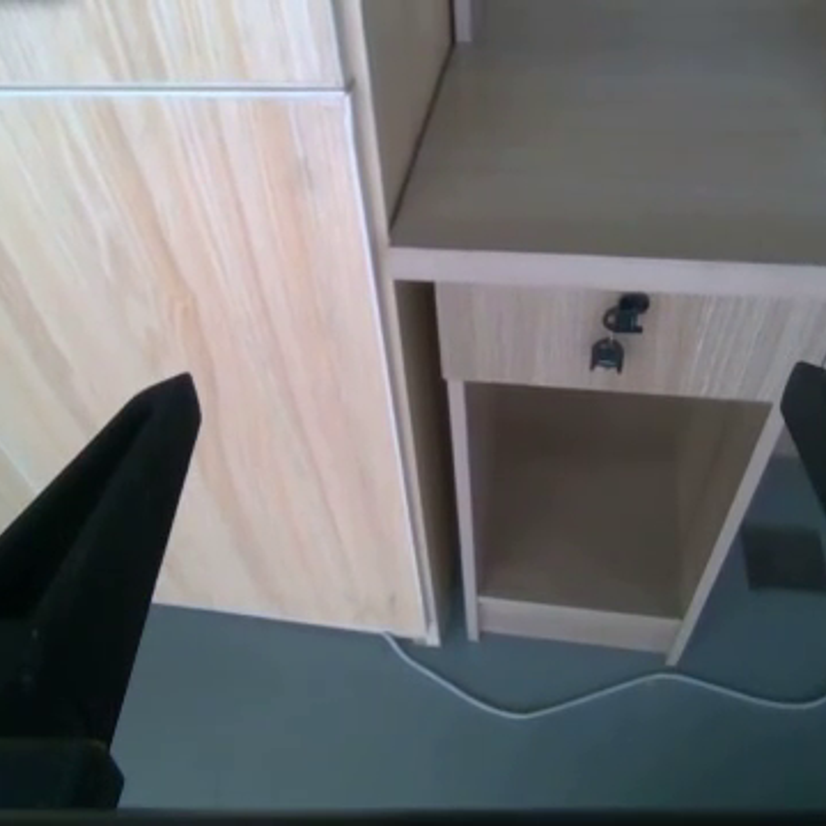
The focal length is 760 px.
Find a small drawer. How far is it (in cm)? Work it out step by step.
Location: (717, 347)
Endpoints: (441, 333), (824, 353)
Apparent size = sqrt((824 - 441)^2 + (353 - 333)^2) = 384 px
Real size ≈ 27.0 cm
Distance = focal length * real size / apparent size = 760 * 27.0 / 384 = 53.4 cm
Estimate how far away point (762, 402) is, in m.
0.630
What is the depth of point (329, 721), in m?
0.943
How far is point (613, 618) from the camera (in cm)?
91.7
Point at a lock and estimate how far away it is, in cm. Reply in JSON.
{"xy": [609, 354], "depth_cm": 53.5}
